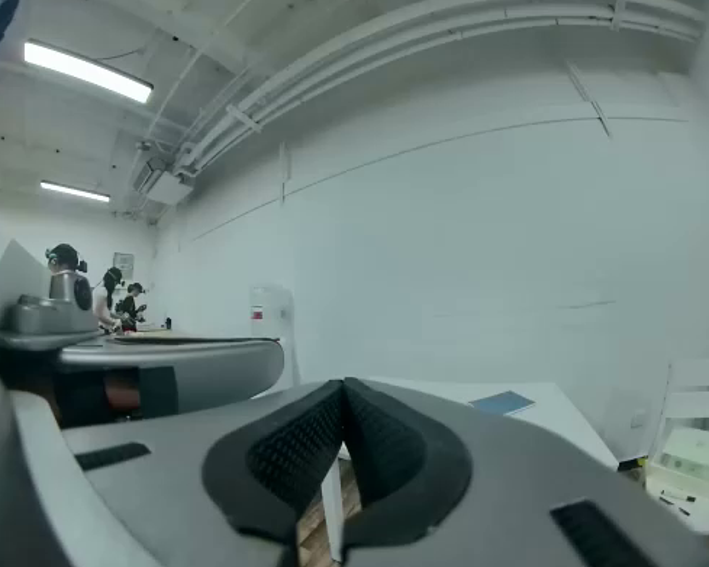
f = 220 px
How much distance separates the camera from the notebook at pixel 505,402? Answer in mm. It's roughly 710 mm from the lens.
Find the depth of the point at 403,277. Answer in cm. Around 131.8 cm.
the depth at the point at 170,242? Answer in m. Estimated at 3.285 m.
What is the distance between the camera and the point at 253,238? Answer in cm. Maybe 202.2 cm.
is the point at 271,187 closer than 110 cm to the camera no
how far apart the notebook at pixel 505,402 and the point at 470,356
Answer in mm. Around 417 mm, point to point.
